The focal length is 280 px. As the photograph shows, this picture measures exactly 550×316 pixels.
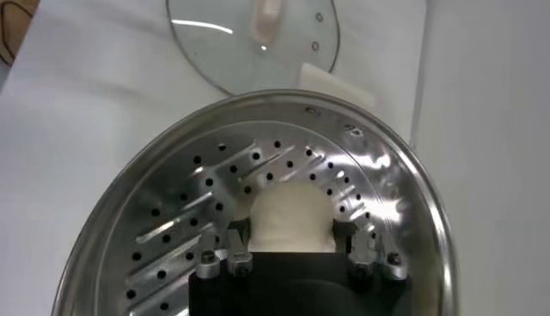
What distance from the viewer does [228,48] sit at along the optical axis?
40.8 cm

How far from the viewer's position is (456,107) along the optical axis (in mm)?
459

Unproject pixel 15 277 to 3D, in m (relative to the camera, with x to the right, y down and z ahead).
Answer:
(-0.283, 0.127, 0.301)

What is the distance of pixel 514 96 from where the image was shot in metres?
0.38

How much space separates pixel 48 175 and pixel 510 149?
57.2 cm

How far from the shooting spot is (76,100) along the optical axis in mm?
338

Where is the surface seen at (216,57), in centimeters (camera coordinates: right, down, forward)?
(-8.8, -14.4, 40.0)

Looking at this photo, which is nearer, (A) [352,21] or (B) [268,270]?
(B) [268,270]

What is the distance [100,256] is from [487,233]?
16.97 inches

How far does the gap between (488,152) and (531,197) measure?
0.269 feet

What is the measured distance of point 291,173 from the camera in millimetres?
268

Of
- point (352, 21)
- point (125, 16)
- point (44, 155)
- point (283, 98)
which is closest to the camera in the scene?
point (283, 98)

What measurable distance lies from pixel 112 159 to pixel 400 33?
1.776ft

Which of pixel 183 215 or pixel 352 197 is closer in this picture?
pixel 183 215

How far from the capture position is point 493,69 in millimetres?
420

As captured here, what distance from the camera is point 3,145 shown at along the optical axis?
0.31m

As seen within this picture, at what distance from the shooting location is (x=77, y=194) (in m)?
0.33
